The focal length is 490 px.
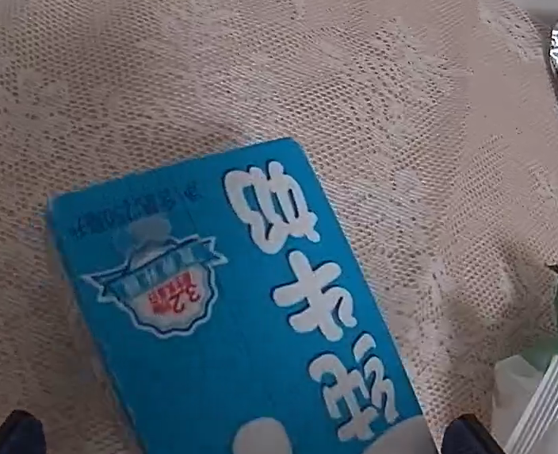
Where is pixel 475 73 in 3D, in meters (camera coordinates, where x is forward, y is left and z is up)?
(0.202, -0.089, 0.071)

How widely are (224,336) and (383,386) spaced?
3.8 cm

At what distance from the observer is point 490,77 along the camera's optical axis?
20.4 centimetres

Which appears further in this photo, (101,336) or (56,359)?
(56,359)

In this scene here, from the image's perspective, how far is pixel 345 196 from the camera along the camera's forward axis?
163 mm

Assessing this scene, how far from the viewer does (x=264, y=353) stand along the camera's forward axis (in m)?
0.097

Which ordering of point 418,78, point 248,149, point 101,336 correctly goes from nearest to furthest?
1. point 101,336
2. point 248,149
3. point 418,78

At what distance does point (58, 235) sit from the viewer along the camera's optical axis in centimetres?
9.3

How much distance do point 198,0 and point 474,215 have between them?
133 mm

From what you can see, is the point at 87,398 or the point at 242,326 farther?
the point at 87,398

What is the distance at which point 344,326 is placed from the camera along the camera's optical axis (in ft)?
0.347

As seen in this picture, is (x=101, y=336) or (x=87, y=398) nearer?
(x=101, y=336)

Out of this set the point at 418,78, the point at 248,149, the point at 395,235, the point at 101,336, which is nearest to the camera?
the point at 101,336

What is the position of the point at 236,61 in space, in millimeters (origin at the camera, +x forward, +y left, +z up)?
(168, 14, 60)

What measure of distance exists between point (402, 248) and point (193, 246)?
0.086m

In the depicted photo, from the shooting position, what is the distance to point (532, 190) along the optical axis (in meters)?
0.191

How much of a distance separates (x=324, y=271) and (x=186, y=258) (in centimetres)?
3.1

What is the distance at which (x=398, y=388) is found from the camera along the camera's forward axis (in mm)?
105

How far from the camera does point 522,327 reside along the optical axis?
0.556 ft

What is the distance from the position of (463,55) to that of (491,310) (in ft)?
0.376

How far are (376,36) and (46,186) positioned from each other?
0.140 metres

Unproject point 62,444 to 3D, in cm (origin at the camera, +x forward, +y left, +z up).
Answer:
(11.6, 6.0, -5.9)

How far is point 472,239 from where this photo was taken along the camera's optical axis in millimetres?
173
